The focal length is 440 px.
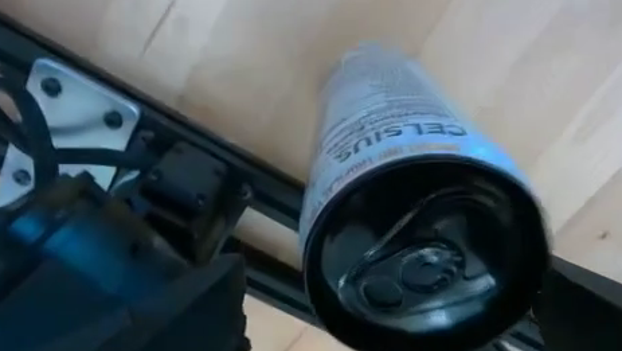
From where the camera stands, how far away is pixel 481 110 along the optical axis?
0.773 feet

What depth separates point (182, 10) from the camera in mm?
223

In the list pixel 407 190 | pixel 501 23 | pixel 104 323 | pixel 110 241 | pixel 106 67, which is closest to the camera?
pixel 104 323

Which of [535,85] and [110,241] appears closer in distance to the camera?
[110,241]

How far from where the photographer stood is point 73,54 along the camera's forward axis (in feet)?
0.77

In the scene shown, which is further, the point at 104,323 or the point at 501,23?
the point at 501,23

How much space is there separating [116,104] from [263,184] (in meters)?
0.08

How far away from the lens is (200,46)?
0.23 m

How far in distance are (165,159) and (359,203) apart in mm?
140

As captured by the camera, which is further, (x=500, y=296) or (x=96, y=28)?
(x=96, y=28)

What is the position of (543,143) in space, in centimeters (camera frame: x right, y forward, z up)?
(13.4, 24.1, 1.9)

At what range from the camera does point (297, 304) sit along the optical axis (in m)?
0.28

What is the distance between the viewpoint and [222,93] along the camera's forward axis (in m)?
0.24

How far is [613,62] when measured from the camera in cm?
22.1

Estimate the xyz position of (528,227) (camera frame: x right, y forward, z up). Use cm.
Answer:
(4.8, 9.2, -1.2)

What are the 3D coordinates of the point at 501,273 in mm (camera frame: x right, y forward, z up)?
(44, 97, -23)

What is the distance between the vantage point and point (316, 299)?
9.9 cm

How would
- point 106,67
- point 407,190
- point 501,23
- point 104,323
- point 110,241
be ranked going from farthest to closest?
1. point 106,67
2. point 501,23
3. point 110,241
4. point 407,190
5. point 104,323

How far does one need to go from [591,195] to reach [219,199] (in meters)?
0.22

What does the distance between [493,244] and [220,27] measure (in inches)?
7.10

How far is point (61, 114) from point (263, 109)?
0.328ft

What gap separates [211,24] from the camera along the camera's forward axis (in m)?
0.23

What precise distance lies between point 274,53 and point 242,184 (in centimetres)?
7.1
